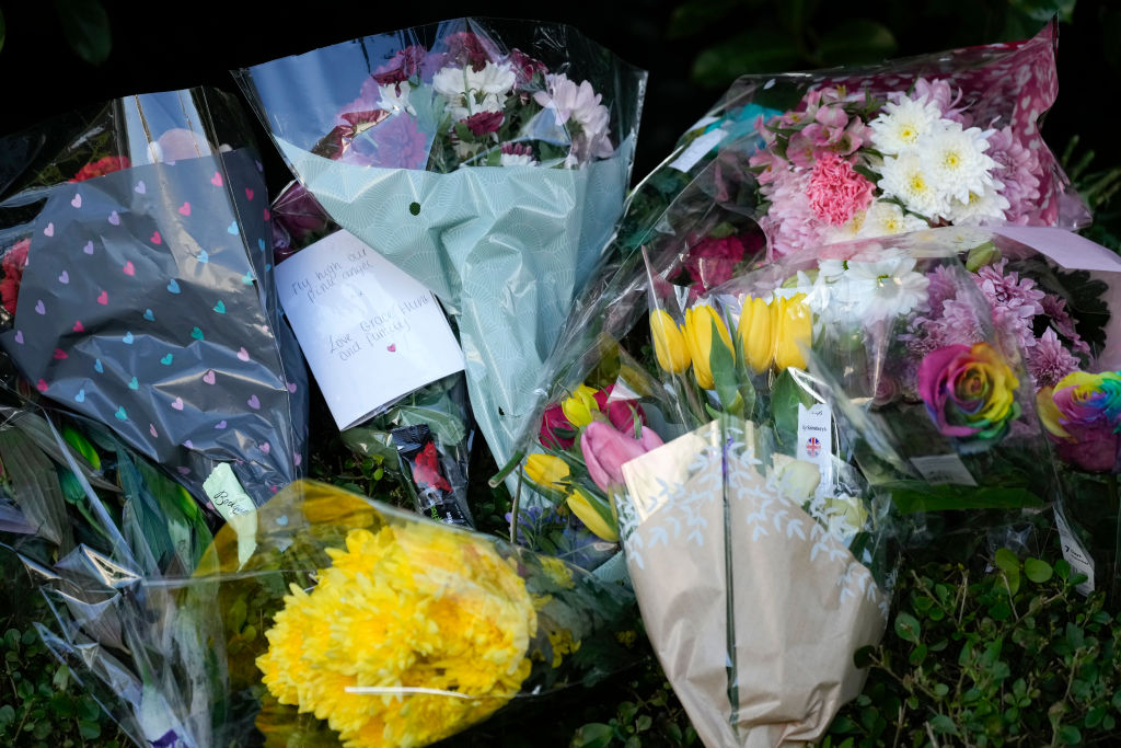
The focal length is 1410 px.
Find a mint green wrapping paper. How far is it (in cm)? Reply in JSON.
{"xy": [485, 255], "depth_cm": 109.0}
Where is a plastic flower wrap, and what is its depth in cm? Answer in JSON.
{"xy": [452, 209], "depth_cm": 108.1}
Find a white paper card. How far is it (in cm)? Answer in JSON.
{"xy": [363, 325], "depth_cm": 113.7}
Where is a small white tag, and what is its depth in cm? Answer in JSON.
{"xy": [233, 508], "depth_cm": 105.9}
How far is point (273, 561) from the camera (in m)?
0.897
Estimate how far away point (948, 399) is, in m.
0.851
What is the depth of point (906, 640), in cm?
89.4
